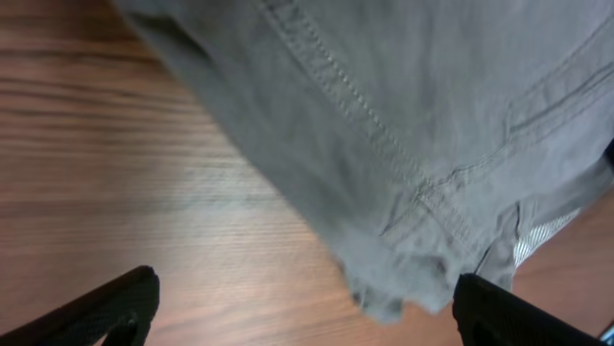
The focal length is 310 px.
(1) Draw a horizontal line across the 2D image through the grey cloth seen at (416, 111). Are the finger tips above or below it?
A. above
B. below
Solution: B
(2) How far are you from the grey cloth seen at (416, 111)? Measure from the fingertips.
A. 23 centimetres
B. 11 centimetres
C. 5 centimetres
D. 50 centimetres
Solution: B
